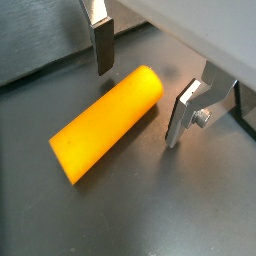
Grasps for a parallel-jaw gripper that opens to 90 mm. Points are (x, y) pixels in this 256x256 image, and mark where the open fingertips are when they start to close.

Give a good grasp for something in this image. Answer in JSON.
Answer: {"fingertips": [[93, 91], [151, 151]]}

